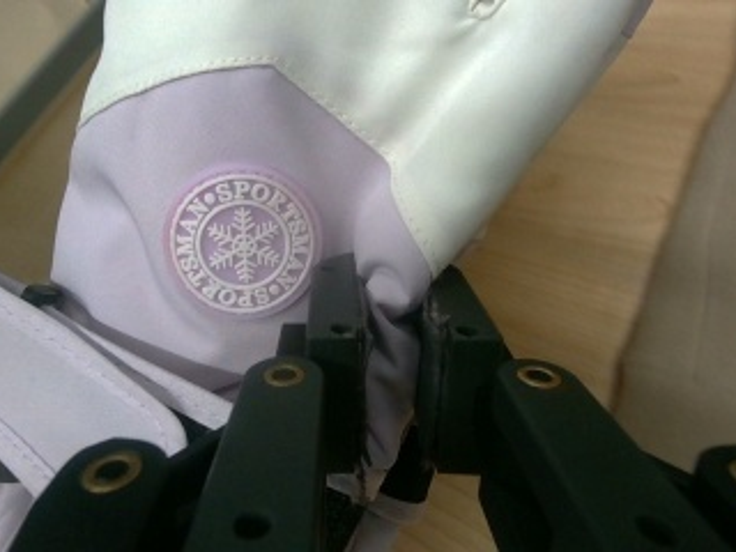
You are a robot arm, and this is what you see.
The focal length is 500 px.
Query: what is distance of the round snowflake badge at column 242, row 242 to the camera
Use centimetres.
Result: Roughly 8.6 cm.
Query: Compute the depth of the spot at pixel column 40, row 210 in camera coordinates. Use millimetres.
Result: The camera is 246 mm from the spot at pixel column 40, row 210.
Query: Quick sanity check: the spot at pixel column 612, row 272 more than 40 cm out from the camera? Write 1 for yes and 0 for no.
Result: 0
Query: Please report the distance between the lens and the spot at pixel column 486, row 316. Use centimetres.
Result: 8.2 cm.
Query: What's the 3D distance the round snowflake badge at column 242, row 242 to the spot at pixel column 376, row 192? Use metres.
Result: ~0.025 m
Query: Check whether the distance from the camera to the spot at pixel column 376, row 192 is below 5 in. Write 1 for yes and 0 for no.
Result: 1
